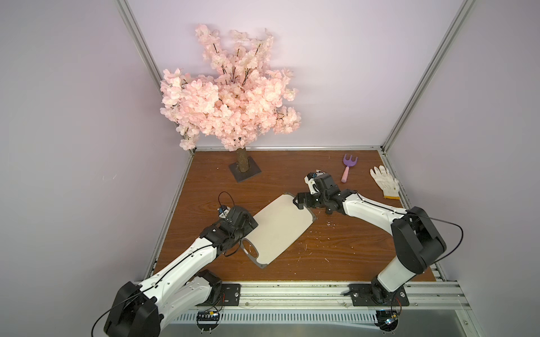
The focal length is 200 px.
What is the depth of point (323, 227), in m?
0.918
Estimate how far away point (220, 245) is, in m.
0.574
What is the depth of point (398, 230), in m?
0.457
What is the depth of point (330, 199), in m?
0.689
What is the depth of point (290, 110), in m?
0.806
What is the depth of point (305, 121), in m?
1.195
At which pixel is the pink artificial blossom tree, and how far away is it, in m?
(242, 100), 0.776 m
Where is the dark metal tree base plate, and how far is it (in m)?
(253, 169), 1.141 m
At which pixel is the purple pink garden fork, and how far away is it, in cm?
(349, 163), 114.7 cm
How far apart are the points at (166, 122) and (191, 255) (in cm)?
43.1
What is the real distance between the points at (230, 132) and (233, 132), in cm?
1.0
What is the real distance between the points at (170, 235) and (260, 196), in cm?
44.5
